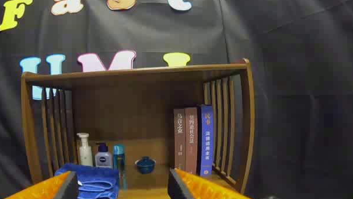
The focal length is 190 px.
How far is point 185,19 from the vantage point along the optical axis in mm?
1205

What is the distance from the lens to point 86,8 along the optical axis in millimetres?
1044

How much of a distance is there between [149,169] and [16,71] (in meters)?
1.082

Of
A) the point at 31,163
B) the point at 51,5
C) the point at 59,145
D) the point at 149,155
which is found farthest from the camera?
the point at 51,5

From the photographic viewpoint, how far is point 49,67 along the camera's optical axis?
96.9 centimetres

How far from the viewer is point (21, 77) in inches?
13.90

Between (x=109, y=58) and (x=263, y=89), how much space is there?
3.161 feet

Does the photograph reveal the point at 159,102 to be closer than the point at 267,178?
Yes

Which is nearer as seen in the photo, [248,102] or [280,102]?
[248,102]

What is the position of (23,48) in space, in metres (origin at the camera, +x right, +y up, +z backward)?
(-0.982, 0.390, -0.913)

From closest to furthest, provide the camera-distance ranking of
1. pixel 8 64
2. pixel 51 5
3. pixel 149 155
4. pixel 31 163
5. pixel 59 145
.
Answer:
pixel 31 163
pixel 59 145
pixel 149 155
pixel 8 64
pixel 51 5

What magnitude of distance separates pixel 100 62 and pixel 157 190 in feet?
2.886

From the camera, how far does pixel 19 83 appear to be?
90.1 cm

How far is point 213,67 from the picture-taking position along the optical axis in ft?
1.520

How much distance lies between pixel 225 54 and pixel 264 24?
0.369 metres

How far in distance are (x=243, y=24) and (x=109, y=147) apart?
1.225 metres

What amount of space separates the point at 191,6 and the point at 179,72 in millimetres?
1035

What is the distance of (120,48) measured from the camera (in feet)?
3.558

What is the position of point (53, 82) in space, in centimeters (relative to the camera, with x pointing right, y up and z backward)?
(-31.4, 5.1, -42.0)

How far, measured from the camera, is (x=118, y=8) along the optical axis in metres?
1.108

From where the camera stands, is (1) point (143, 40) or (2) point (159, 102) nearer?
(2) point (159, 102)

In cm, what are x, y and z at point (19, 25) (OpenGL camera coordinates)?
(-106.2, 61.3, -90.2)

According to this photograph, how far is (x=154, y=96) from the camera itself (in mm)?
760
